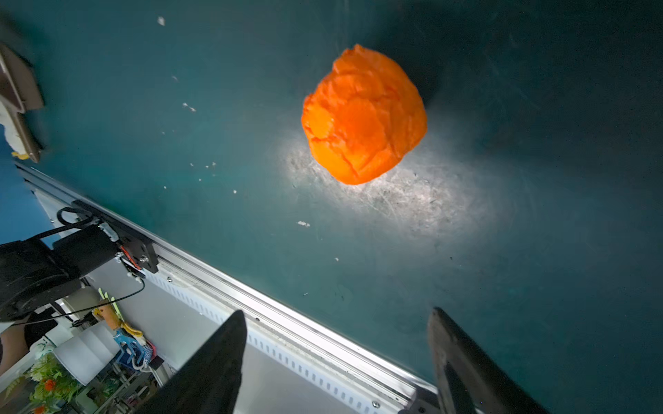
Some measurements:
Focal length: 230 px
From the end effector fingertips to the orange seen at (364,112) it is 0.085 m.
